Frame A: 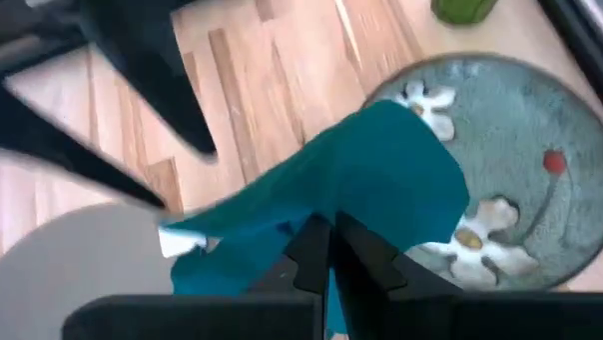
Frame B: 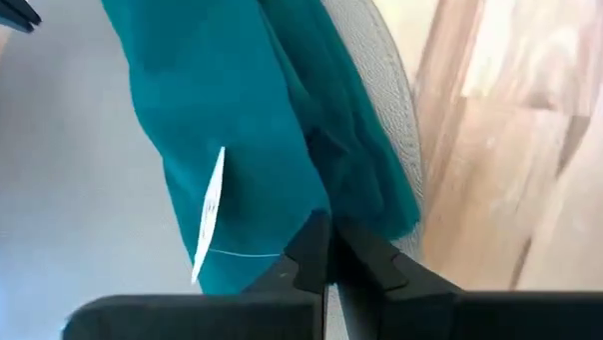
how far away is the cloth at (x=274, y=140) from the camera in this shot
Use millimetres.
144 mm
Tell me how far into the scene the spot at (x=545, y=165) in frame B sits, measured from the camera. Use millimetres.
120 mm
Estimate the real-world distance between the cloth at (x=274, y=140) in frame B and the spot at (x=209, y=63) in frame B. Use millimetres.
53 mm
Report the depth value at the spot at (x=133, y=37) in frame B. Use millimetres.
172 mm
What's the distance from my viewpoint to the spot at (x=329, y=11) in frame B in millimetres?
151 mm
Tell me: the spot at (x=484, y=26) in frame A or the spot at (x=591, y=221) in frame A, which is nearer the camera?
The spot at (x=591, y=221) in frame A
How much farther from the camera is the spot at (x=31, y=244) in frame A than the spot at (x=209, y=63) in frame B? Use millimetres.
200 mm
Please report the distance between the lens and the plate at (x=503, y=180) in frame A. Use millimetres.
274 mm
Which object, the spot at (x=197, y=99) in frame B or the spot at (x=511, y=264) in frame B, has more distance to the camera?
The spot at (x=197, y=99) in frame B
